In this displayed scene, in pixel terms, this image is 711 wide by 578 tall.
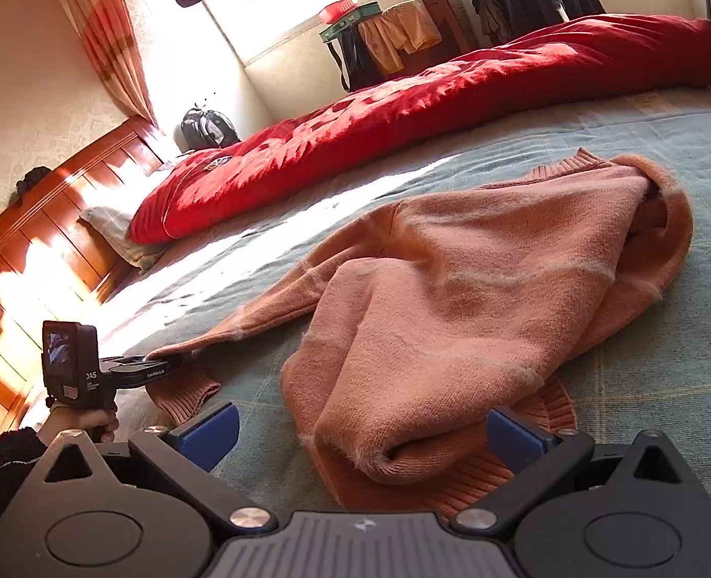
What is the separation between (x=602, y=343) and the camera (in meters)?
0.24

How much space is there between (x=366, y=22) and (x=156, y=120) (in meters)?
1.13

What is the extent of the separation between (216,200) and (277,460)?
0.86 m

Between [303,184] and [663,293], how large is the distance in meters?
0.78

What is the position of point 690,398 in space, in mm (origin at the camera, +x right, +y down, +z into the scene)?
(218, 66, 170)

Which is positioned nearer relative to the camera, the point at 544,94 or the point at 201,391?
the point at 201,391

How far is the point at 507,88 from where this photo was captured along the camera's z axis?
2.078ft

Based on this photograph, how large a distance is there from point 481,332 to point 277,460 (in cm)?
20.0

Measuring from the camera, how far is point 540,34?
2.527 ft

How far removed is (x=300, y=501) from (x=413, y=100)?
29.87 inches

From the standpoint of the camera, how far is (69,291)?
3.703ft

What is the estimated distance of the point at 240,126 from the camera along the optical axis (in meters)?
2.31

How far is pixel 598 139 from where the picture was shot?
1.518 ft

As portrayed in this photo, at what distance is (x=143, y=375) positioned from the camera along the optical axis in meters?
0.37

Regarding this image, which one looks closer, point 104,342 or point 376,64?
point 104,342

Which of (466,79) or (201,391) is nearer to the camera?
(201,391)

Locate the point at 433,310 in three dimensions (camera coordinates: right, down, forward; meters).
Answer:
(0.060, 0.016, 0.291)

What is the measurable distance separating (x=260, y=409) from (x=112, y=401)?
17.3 centimetres

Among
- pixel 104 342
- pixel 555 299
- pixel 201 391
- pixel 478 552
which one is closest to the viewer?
pixel 478 552

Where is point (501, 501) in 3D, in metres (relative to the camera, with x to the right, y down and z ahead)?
(0.027, 0.038, 0.058)

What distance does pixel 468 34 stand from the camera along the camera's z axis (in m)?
1.55

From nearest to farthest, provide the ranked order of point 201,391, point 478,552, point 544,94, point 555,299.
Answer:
point 478,552 < point 555,299 < point 201,391 < point 544,94

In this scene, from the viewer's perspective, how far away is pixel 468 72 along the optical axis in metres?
0.70
